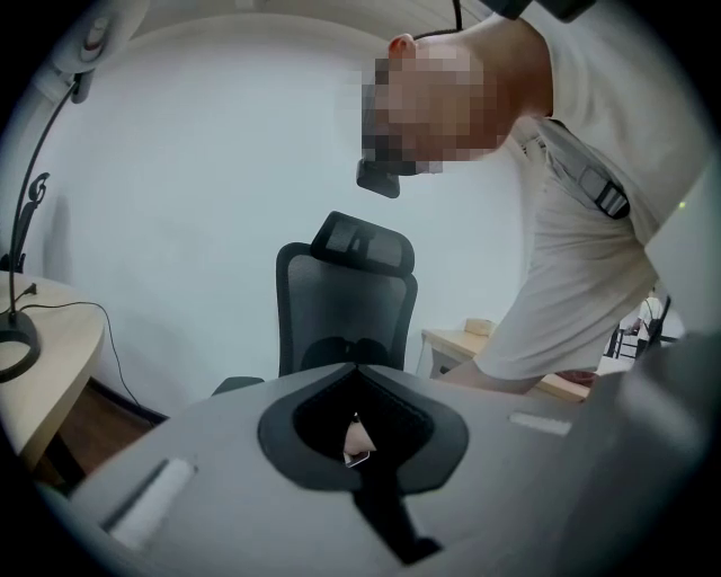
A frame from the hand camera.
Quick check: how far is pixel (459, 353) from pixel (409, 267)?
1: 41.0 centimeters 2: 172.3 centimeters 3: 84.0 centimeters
1
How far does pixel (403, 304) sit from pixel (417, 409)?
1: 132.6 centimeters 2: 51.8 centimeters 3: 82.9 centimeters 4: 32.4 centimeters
2
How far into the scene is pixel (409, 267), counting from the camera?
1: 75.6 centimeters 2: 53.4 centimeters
2
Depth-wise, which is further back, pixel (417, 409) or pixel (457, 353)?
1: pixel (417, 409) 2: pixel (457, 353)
2
